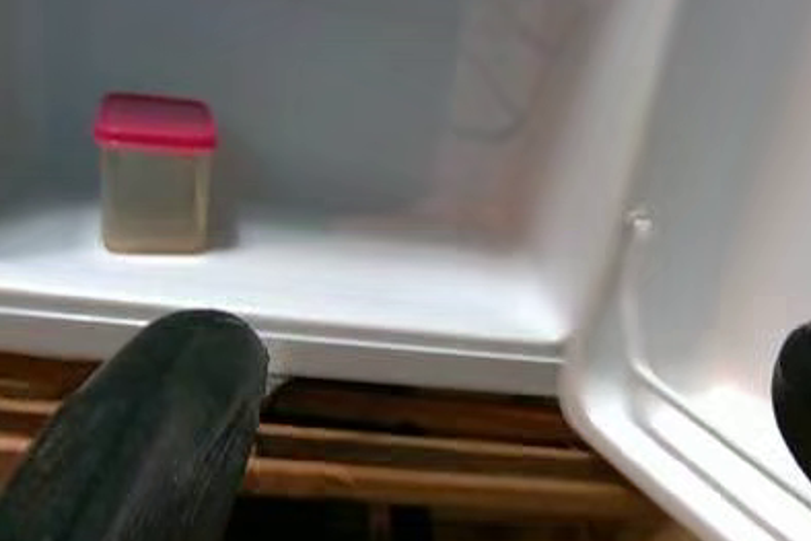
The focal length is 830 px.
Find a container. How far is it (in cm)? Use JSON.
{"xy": [157, 140], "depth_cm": 43.8}
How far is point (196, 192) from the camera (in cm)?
45.7
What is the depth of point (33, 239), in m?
0.458
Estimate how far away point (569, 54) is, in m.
0.497
